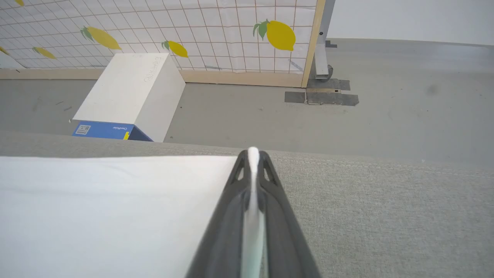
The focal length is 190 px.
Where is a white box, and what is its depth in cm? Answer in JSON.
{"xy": [131, 96], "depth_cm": 56.8}
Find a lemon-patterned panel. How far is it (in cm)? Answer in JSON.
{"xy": [192, 31], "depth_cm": 55.4}
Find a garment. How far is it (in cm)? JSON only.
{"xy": [108, 208], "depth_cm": 18.1}
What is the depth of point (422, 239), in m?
0.154
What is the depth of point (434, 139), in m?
0.537
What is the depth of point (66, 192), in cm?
19.5
